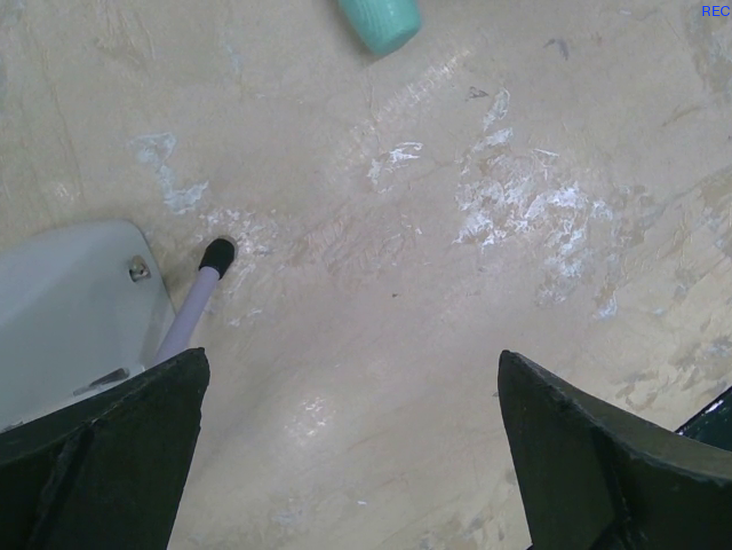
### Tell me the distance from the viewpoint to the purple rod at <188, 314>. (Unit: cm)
30.7

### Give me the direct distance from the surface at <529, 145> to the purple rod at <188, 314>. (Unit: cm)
26.8

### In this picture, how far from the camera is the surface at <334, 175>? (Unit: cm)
35.4

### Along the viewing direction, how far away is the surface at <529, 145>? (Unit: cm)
36.5

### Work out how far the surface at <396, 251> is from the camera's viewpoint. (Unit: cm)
37.0

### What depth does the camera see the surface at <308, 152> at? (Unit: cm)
34.9

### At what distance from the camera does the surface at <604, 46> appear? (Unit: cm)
35.7

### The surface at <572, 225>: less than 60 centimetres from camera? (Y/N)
Y

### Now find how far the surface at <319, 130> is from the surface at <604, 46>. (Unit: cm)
22.0

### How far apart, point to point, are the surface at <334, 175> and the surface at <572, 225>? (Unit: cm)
19.0

